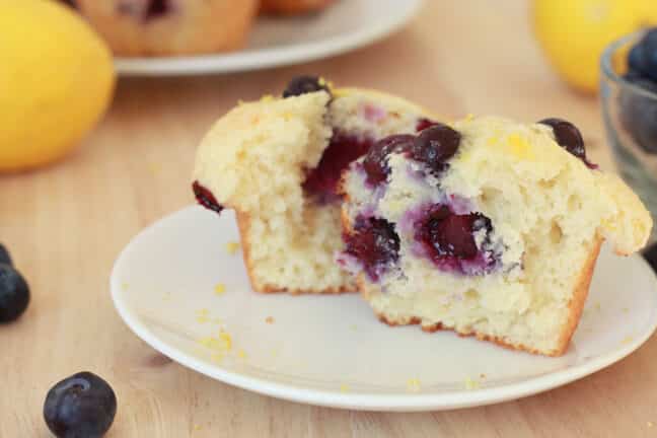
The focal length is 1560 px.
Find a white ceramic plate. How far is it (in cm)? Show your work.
Pixel: (346, 329)
Edge pixels: (115, 300), (634, 349)
Size in the image = sqrt((634 - 115)**2 + (349 - 300)**2) = 521 px
Physical size ~ 12.5 cm
Depth = focal length * physical size / size in the image = 1560 * 12.5 / 521 = 37.4 cm
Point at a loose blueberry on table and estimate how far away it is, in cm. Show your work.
Pixel: (80, 409)
Edge pixels: (50, 429), (111, 387)
Size in the image = sqrt((111 - 50)**2 + (429 - 387)**2) = 74 px
Physical size ~ 1.6 cm
Depth = focal length * physical size / size in the image = 1560 * 1.6 / 74 = 33.7 cm
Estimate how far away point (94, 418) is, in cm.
34.4
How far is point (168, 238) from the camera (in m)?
0.413
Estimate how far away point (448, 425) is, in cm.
35.6
